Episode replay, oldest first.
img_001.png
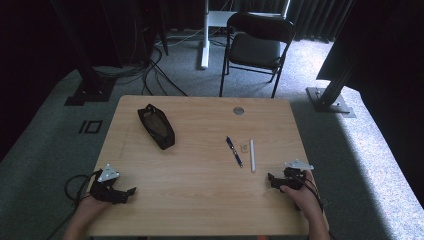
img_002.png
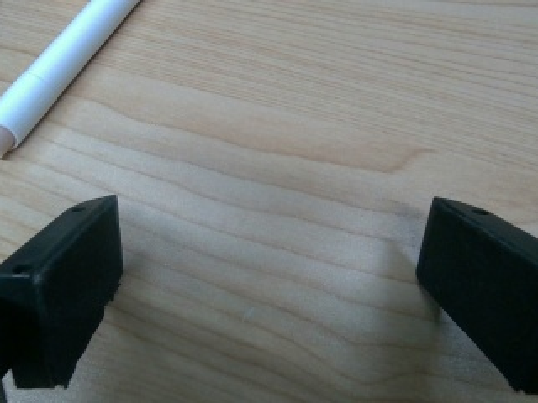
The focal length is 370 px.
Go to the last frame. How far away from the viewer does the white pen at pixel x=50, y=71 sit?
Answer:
117mm
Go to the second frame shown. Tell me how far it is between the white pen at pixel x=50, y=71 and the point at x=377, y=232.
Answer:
119mm
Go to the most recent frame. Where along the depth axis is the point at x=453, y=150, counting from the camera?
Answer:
130mm
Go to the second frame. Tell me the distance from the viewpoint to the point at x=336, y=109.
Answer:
131mm
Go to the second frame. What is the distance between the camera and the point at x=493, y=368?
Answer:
103mm
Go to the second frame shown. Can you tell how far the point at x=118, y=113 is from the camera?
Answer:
123mm
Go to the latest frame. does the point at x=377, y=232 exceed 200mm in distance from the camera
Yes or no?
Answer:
no
